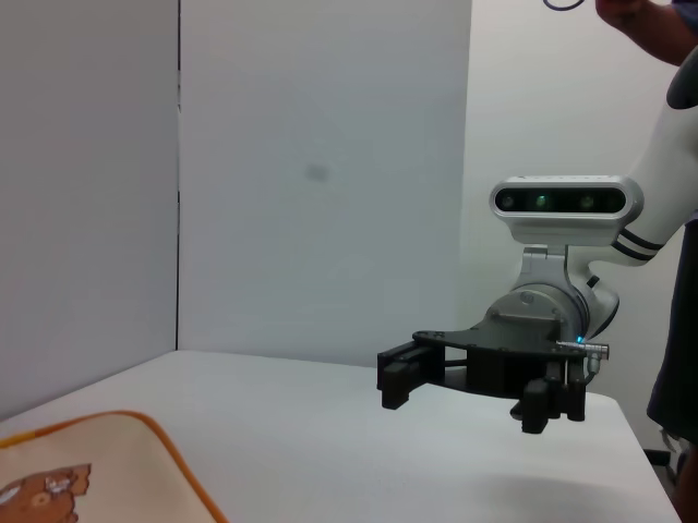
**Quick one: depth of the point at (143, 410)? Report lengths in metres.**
I'd estimate 0.720 m.

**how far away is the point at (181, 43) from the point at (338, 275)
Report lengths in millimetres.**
Looks like 393 mm.

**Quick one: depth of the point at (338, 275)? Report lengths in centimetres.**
It's roughly 97.6 cm from the lens.

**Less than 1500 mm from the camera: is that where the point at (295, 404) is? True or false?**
True

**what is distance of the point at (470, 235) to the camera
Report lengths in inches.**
63.7 in or so.

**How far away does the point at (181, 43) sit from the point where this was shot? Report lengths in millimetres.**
The point at (181, 43) sits about 930 mm away.

